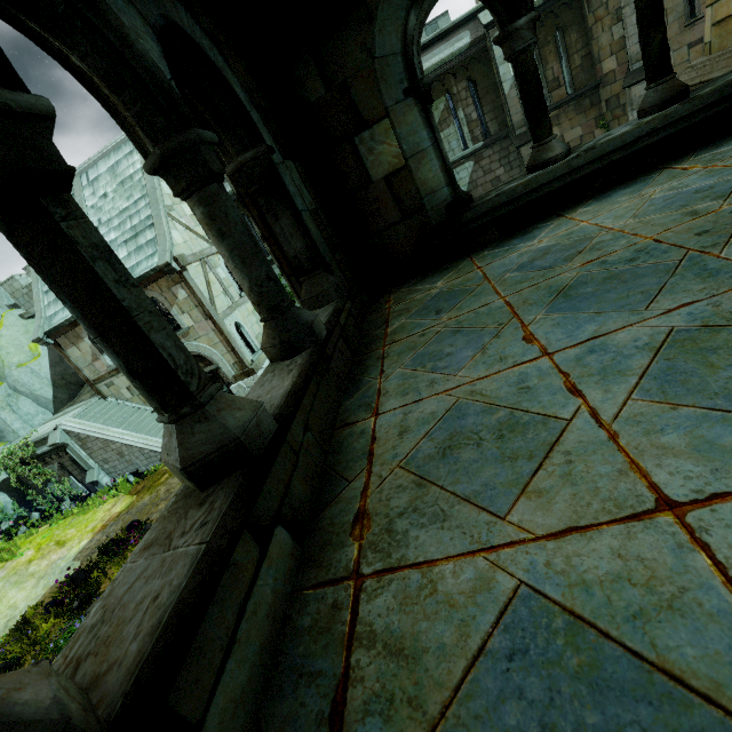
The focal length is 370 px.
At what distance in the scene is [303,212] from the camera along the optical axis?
9.50 feet

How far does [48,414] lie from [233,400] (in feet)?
89.5

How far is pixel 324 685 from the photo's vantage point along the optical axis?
0.91m

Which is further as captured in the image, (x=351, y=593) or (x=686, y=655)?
(x=351, y=593)

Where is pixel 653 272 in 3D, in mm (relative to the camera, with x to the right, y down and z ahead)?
(1436, -465, 1827)

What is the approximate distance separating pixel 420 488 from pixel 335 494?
1.26 feet

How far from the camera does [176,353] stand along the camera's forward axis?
4.00ft

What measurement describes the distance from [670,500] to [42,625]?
50.3ft

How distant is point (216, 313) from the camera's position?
1683cm

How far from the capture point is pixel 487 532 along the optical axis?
1060 mm

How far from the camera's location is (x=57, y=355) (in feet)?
73.1

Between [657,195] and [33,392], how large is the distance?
28.0 m

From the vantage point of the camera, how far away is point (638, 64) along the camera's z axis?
13.6 meters

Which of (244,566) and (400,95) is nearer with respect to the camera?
(244,566)

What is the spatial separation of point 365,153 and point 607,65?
17.8 m

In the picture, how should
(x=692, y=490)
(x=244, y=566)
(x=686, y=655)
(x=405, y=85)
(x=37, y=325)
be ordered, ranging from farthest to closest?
(x=37, y=325)
(x=405, y=85)
(x=244, y=566)
(x=692, y=490)
(x=686, y=655)

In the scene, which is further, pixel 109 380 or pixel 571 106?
pixel 109 380

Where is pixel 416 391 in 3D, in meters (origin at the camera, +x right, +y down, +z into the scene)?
(0.27, 0.13, 1.91)

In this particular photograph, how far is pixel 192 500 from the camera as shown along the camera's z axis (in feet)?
4.03

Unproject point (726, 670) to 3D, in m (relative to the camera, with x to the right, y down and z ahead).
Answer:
(0.63, 0.53, 0.64)

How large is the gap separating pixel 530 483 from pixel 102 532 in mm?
18206

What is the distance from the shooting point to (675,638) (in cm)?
70

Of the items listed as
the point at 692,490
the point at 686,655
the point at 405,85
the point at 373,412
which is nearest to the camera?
the point at 686,655
